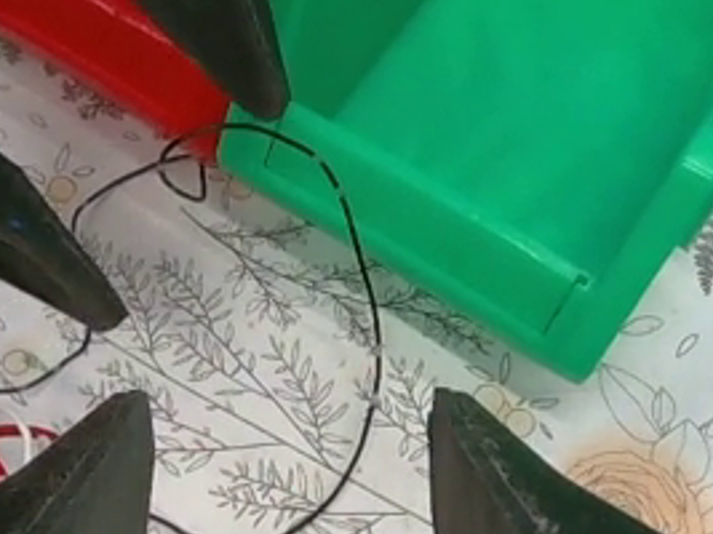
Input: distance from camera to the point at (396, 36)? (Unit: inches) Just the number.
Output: 13.5
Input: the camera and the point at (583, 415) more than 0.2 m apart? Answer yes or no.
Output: Yes
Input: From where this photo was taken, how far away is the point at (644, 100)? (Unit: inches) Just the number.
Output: 13.1
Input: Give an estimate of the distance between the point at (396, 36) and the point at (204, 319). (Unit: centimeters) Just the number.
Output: 11.2
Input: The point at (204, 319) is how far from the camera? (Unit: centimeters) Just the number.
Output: 31.3
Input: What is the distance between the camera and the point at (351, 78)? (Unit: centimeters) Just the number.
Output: 32.9
